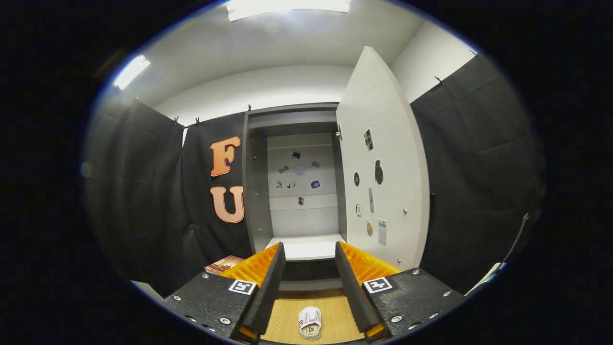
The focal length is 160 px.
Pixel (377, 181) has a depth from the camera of 26.3 cm.
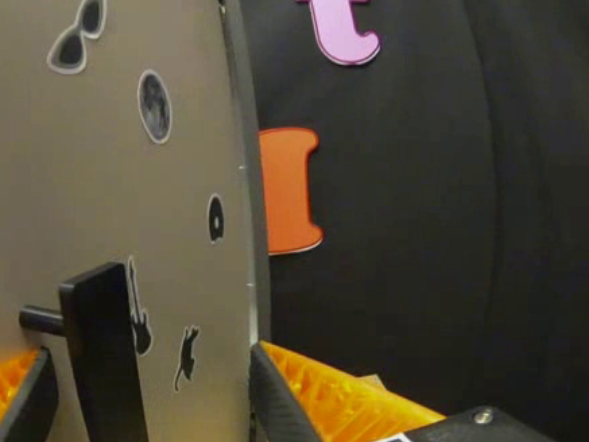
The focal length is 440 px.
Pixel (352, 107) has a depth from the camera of 89.0 cm.
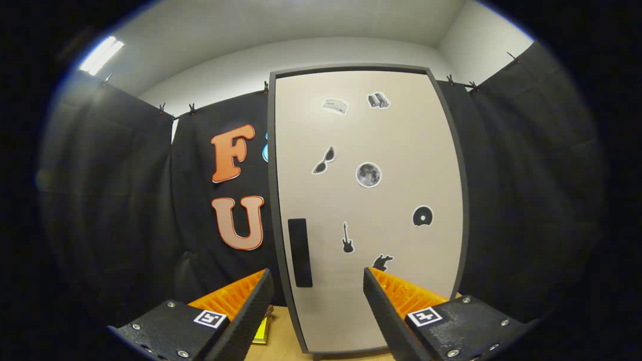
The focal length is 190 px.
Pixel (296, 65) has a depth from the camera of 107.8 cm.
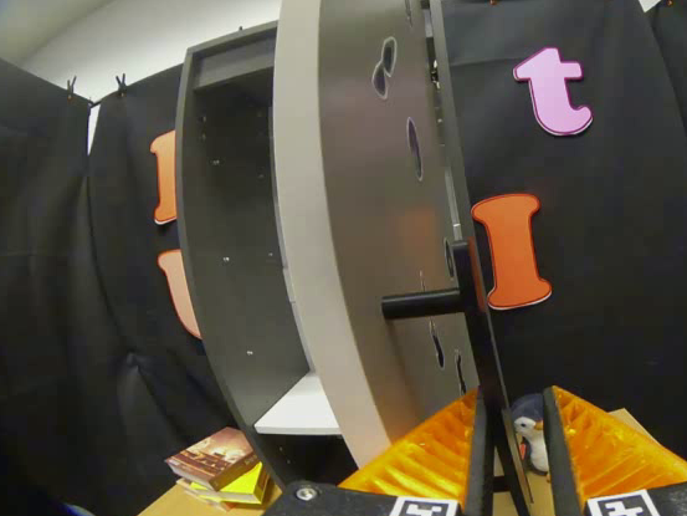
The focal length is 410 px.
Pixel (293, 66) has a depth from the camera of 11.9 cm.
